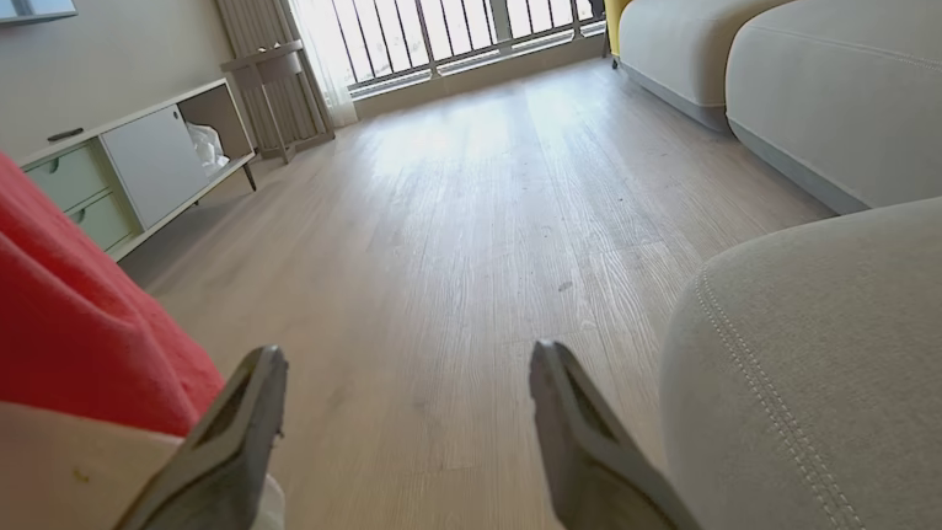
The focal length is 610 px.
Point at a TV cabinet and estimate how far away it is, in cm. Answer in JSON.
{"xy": [133, 174], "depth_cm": 184.8}
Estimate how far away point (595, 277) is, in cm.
116.8
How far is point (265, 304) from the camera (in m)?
1.52
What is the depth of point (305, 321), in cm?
136.3
